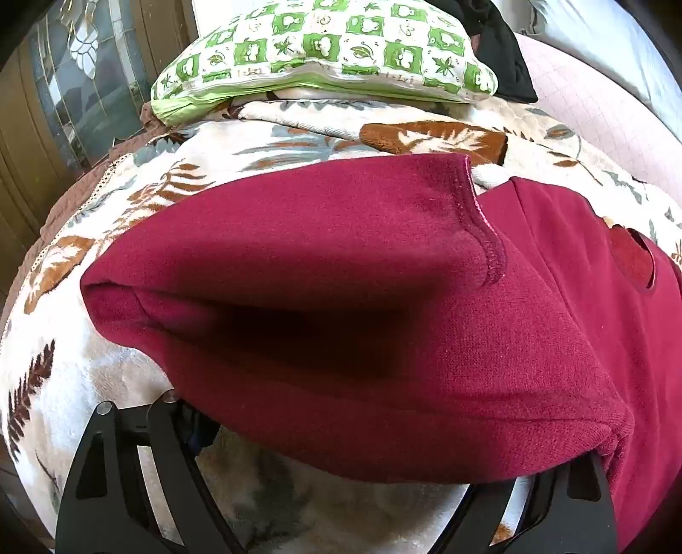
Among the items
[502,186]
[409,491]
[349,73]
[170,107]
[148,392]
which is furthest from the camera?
[170,107]

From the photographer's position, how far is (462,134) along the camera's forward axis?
8.67 inches

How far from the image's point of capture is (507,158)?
0.688 ft

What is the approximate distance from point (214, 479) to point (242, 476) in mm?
13

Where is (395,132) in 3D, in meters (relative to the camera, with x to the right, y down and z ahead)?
(0.052, -0.134, 0.209)

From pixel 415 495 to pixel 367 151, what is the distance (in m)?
0.237

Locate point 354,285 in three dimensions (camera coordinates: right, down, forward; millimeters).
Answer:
(5, 2, 73)

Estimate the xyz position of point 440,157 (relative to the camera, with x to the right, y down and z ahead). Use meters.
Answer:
(0.042, -0.050, 0.094)

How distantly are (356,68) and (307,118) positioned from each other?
0.089 m

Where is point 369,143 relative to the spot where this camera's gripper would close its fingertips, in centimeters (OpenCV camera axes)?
(2.9, -15.9, 8.6)

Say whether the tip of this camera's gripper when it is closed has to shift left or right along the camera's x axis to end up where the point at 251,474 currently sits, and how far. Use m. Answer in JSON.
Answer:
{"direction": "left", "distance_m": 0.033}

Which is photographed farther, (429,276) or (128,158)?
(128,158)

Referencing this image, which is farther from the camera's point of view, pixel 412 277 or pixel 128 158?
pixel 128 158

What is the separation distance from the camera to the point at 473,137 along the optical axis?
8.55 inches

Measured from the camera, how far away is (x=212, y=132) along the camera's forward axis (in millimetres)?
280

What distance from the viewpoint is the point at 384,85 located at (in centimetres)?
25.2

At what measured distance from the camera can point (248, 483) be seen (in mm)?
73

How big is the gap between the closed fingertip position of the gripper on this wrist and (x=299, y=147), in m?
0.195

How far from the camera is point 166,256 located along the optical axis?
77 mm

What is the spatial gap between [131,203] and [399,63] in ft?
1.100

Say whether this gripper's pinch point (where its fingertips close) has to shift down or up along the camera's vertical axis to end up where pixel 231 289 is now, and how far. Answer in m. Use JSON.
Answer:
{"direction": "up", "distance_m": 0.032}

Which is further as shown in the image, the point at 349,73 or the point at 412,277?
the point at 349,73

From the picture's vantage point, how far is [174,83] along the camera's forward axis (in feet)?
0.794

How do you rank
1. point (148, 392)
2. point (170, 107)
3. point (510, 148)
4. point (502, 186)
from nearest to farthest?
1. point (148, 392)
2. point (502, 186)
3. point (510, 148)
4. point (170, 107)

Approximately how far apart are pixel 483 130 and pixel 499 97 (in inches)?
6.51

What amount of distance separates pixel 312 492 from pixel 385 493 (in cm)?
2.6

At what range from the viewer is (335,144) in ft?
0.729
